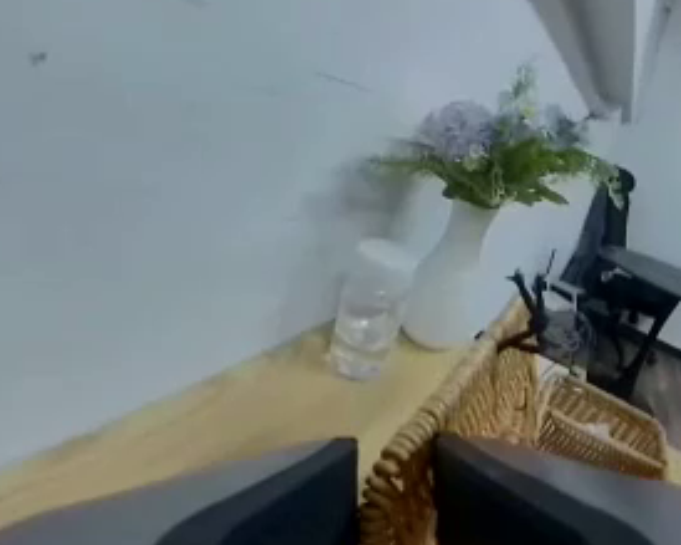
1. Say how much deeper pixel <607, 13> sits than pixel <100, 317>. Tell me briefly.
0.467 metres behind.
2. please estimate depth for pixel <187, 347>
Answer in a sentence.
That's 0.334 metres.
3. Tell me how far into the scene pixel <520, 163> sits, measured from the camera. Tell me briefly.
0.332 metres.
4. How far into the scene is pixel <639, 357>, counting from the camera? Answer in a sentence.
The camera is 1.436 metres from pixel <639, 357>.
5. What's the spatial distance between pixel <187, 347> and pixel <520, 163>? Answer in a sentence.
I get 0.362 metres.
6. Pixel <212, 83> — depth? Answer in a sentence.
It's 0.253 metres away.
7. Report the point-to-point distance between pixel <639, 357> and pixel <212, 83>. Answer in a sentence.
It comes to 1.994 metres.
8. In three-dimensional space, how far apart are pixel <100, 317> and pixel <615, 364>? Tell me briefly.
2.303 metres
